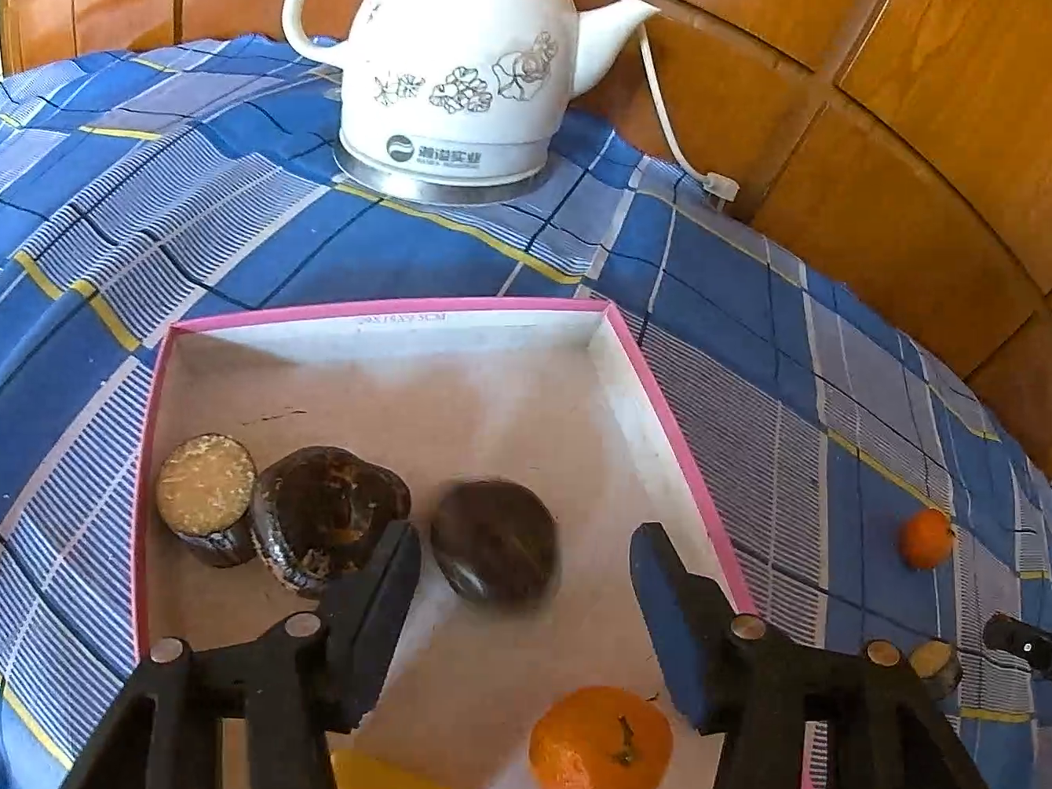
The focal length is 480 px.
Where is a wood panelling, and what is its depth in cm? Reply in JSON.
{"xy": [851, 206], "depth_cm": 35.7}
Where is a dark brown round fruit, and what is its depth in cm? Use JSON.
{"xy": [494, 535], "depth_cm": 14.0}
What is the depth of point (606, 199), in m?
0.335
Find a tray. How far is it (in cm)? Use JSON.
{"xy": [537, 393], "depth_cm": 20.5}
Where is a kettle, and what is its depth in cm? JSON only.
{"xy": [468, 50], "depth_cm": 20.1}
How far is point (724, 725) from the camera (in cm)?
5.8
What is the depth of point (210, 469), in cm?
12.3
